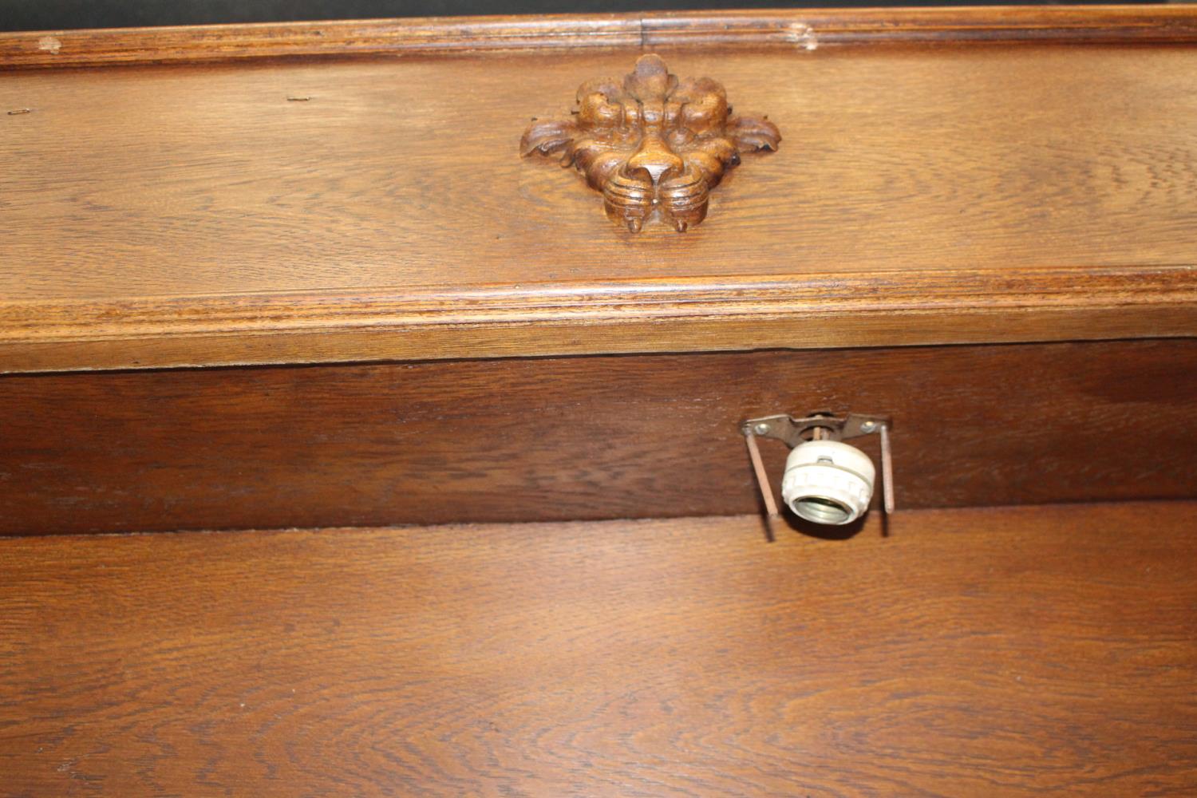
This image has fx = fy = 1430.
1. What size is the carved wooden ornament @ 651,144 along its longest edge (millimetres)? Roughly is fine. Don't use digits.
one hundred thirty-three millimetres
2. Measured side to side, is the white ceramic lamp socket @ 827,482 larger than 90 millimetres?
no
3. Tell me how far into the scene the carved wooden ornament @ 651,144 sits, measured from the camera. Answer in millimetres. Roughly is fine. Don't use digits.
seven hundred twenty-nine millimetres
